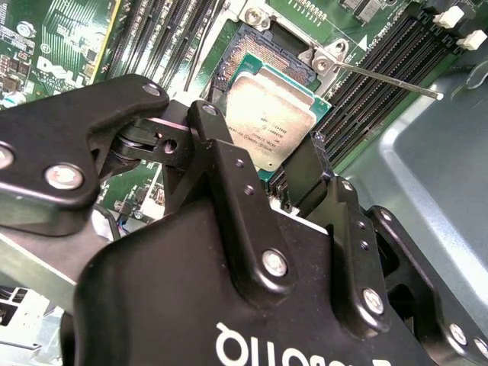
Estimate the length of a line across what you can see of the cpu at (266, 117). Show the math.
Real size ≈ 4.4 cm
Endpoints: (228, 90), (301, 141)
Apparent size = sqrt((301 - 228)^2 + (141 - 90)^2) = 89 px
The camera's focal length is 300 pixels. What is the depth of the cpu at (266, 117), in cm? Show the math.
Depth = focal length * real size / apparent size = 300 * 4.4 / 89 = 14.8 cm
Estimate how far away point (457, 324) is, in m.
0.088
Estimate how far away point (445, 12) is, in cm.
14.4
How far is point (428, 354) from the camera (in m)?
0.084
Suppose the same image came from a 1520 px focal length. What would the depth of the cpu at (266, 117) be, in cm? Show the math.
Depth = focal length * real size / apparent size = 1520 * 4.4 / 89 = 75.1 cm
